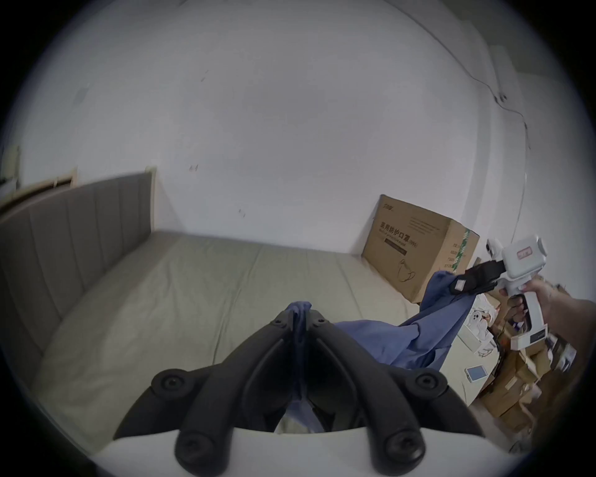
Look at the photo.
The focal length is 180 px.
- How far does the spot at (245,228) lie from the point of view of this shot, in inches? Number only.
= 41.6
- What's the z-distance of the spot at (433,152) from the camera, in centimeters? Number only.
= 112.4
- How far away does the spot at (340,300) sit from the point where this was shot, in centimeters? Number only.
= 71.1
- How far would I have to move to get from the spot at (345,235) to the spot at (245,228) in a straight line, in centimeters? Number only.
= 68.8
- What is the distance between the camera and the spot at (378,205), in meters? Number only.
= 1.206
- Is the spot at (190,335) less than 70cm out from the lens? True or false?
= true
